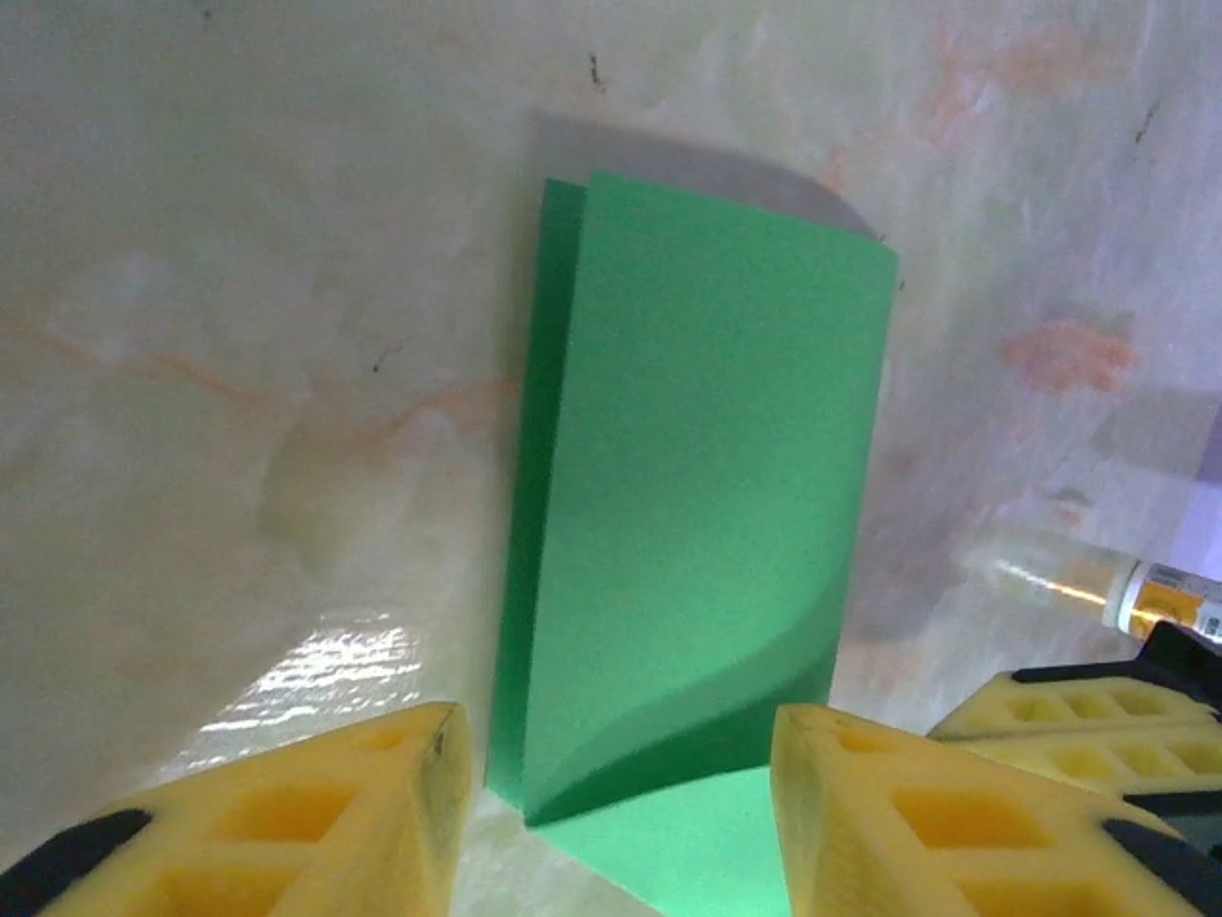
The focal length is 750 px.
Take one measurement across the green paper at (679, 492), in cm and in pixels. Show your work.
True size: about 12.4 cm
Edge pixels: (619, 883), (725, 204)
Apparent size = sqrt((725 - 619)^2 + (883 - 204)^2) = 687 px
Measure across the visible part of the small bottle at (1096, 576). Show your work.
True size: about 3.8 cm
Edge pixels: (1086, 613), (1105, 549)
Apparent size = sqrt((1105 - 1086)^2 + (613 - 549)^2) = 67 px
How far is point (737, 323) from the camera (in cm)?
12.5
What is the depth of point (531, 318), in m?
0.113
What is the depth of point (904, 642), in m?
0.245
